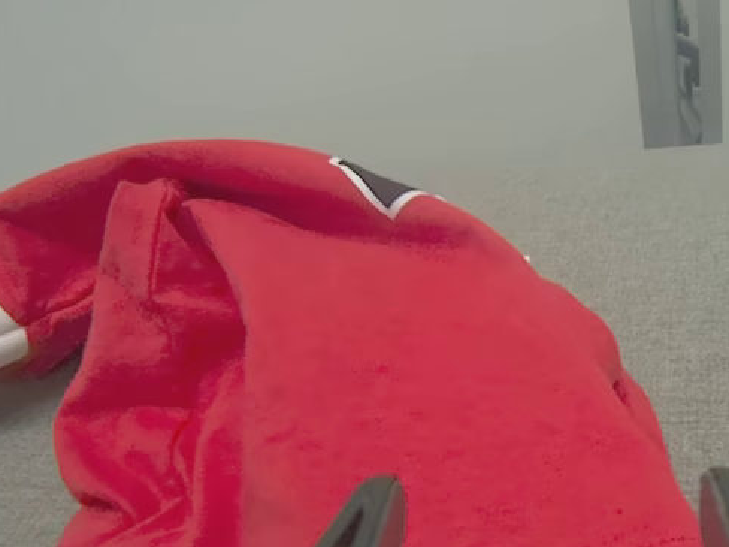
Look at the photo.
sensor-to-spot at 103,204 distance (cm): 26
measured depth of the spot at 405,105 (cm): 72
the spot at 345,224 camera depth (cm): 22
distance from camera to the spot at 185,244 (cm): 22
